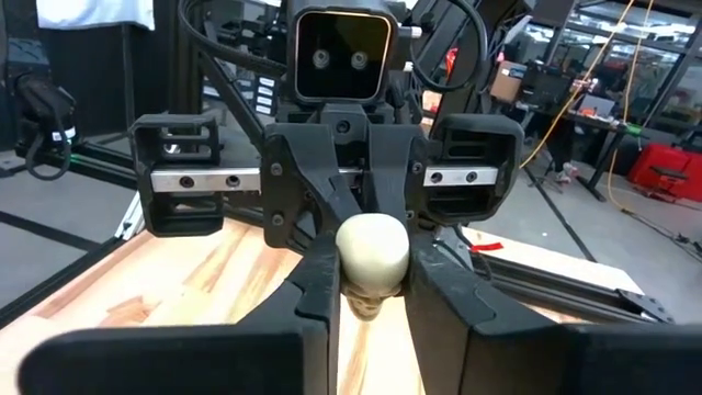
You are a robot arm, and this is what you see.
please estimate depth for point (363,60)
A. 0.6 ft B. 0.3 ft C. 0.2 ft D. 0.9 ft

A

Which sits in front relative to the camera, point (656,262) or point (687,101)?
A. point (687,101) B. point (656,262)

B

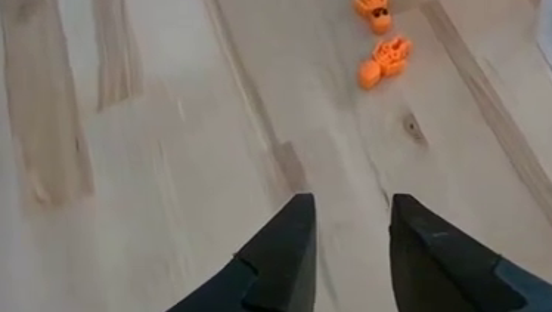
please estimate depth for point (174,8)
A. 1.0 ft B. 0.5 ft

A

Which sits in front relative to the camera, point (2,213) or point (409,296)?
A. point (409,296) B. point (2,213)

A

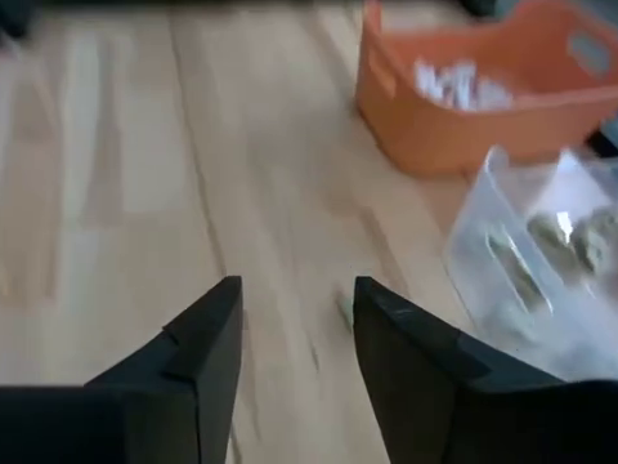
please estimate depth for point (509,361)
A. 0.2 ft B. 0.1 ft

A

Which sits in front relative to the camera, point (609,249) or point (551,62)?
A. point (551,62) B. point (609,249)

B

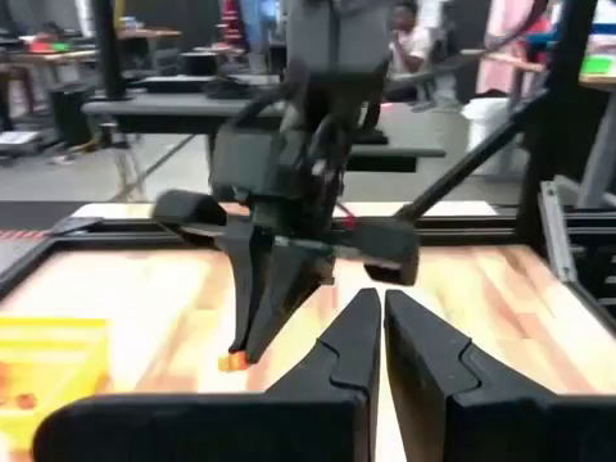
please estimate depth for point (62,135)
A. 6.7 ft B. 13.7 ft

B

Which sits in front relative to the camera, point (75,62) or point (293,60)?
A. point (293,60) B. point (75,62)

A

